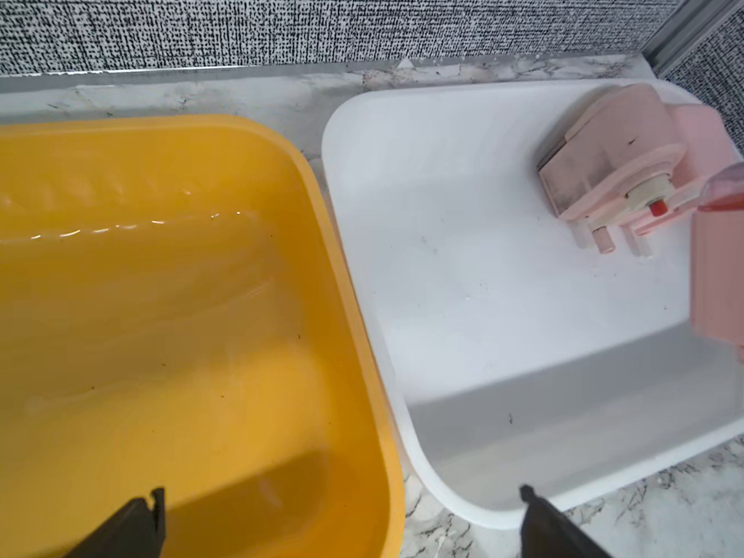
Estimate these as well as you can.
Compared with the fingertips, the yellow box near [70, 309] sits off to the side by 15.7 cm left.
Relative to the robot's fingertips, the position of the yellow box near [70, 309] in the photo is higher.
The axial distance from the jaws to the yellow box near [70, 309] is 13.8 cm.
